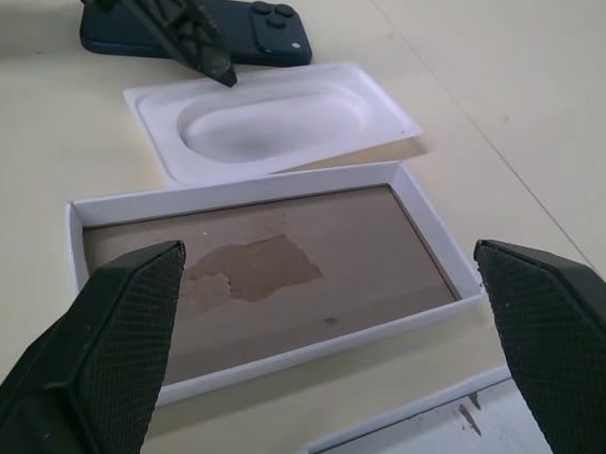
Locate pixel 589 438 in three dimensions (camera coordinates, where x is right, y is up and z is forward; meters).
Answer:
(0.044, -0.032, 0.065)

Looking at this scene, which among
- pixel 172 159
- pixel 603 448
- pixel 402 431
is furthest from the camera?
pixel 172 159

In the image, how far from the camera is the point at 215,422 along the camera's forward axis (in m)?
0.16

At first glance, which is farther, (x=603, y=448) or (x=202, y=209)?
(x=202, y=209)

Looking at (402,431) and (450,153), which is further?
(450,153)

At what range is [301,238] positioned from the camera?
0.22 meters

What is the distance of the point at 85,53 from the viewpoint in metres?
0.28

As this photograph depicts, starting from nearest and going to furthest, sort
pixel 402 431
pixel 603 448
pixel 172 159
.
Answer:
pixel 603 448, pixel 402 431, pixel 172 159

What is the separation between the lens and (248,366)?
0.17 meters

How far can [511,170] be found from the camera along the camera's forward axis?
0.29 metres

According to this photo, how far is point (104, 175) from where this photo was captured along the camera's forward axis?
0.731 feet

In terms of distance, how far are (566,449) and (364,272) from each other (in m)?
0.15

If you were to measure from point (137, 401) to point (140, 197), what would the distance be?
14.4 cm

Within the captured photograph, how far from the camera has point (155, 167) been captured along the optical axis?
233 millimetres

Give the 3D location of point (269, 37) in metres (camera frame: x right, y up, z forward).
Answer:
(-0.025, 0.142, 0.316)

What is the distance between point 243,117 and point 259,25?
100 mm

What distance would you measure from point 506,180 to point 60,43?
0.32m

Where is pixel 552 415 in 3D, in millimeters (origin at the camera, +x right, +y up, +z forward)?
(43, -33, 74)

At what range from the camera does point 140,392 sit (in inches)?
2.88

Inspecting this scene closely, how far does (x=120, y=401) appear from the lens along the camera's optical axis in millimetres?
66

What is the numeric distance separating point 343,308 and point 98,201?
0.410 feet

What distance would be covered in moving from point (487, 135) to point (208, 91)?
0.20 metres

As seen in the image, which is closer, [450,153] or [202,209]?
[202,209]
